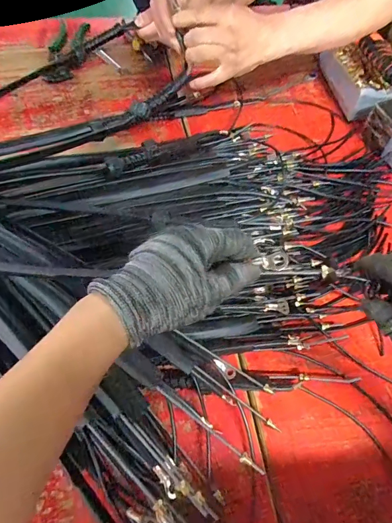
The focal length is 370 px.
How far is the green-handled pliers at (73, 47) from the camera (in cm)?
81.0
